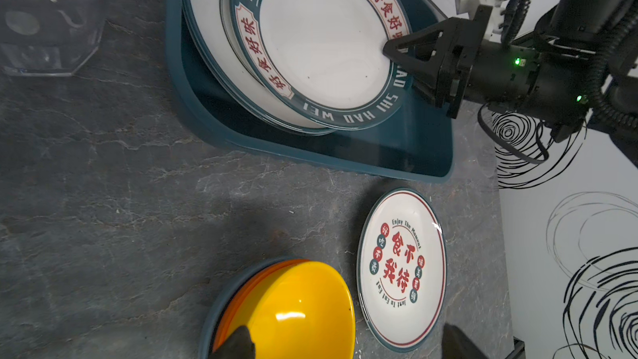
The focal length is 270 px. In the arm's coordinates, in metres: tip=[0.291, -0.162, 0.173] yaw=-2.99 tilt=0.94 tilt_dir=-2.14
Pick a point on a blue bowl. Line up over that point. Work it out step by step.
Blue bowl: at (205, 328)
Where the gripper would land: (204, 282)
Gap right in the picture ≈ -0.007 m
Gap up in the picture ≈ -0.023 m
Picture right, in the arm's axes = (cos(yaw), sin(yaw)) = (cos(-2.99), sin(-2.99)) = (-0.989, -0.151)
Picture up, in the arm's axes = (-sin(yaw), cos(yaw)) = (0.151, -0.989)
Move = gap right × picture right + gap up × picture up = -0.007 × (-0.989, -0.151) + (-0.023) × (0.151, -0.989) = (0.003, 0.024) m
New position = tip + move = (0.291, -0.162) + (0.003, 0.024) = (0.294, -0.138) m
Distance to move = √(0.003² + 0.024²) = 0.024 m
Lined up already (within 0.02 m)? 0.024 ≥ 0.02, so no
